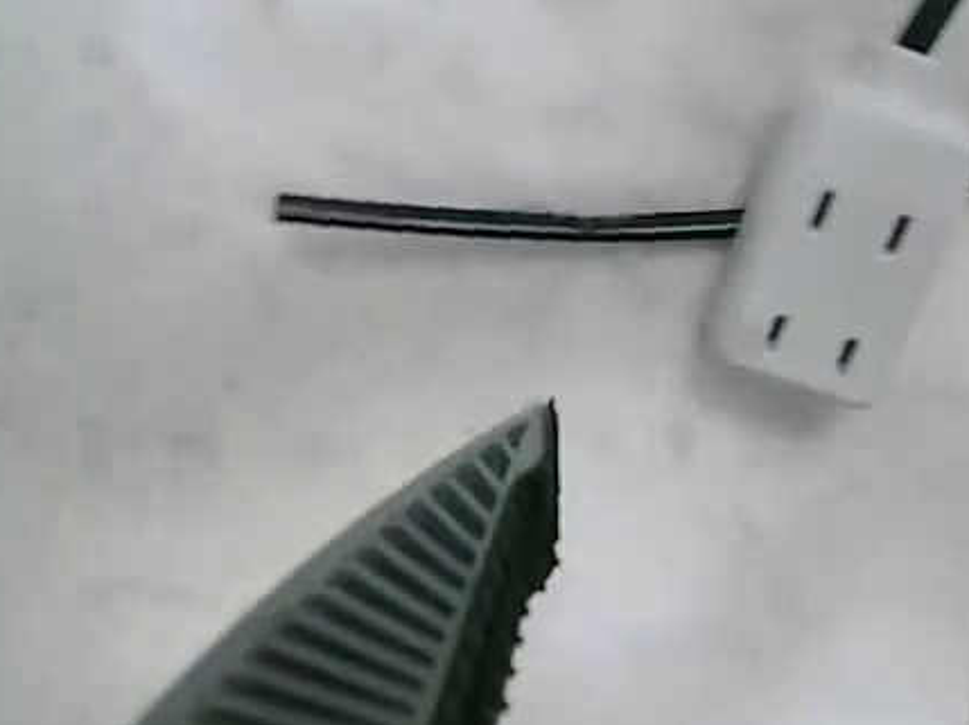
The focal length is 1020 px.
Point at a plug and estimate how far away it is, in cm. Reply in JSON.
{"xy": [868, 172], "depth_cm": 15.8}
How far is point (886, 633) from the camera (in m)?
0.203
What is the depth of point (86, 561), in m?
0.209
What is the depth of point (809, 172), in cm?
15.9
